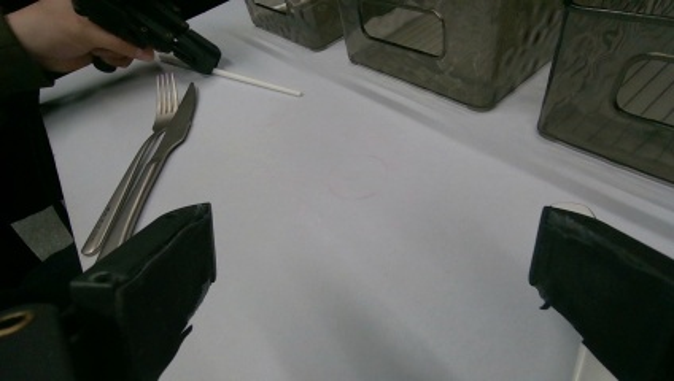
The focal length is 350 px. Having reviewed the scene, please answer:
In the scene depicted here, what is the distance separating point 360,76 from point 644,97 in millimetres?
196

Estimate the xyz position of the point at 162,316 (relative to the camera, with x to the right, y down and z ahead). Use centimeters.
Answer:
(-3.3, 2.4, 6.5)

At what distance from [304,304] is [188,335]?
0.201 ft

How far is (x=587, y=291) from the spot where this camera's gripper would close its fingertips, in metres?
0.061

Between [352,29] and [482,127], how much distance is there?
14.2 cm

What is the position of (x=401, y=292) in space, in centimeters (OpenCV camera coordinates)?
(3.1, 4.9, 16.4)

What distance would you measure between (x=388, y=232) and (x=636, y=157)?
0.428ft

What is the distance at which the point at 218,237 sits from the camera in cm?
21.4

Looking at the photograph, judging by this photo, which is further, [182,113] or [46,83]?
[46,83]

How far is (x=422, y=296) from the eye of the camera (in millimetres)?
161

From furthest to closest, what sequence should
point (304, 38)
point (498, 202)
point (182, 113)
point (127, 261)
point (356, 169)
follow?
point (304, 38) > point (182, 113) > point (356, 169) > point (498, 202) > point (127, 261)

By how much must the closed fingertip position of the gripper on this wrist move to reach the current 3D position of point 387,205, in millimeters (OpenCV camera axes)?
(20, 2, 88)

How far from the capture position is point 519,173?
0.635ft

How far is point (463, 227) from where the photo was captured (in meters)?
0.180

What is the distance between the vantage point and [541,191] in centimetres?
18.3

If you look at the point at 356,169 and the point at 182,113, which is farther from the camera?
the point at 182,113

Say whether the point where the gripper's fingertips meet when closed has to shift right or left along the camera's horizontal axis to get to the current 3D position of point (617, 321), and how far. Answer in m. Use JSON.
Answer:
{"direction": "right", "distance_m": 0.046}

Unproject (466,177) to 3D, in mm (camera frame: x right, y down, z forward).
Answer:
(76, -8, 201)

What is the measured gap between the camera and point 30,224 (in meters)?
1.259

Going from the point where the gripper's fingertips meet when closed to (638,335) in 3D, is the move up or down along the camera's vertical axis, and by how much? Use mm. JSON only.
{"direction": "down", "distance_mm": 20}

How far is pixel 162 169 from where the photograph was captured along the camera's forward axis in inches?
10.90

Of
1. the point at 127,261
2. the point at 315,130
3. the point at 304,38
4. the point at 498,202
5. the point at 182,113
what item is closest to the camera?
the point at 127,261

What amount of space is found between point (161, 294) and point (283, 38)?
38.2 centimetres

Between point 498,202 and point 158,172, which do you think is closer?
point 498,202

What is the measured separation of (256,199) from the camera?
22.9 centimetres

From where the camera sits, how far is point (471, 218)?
0.182 m

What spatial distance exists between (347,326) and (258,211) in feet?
0.316
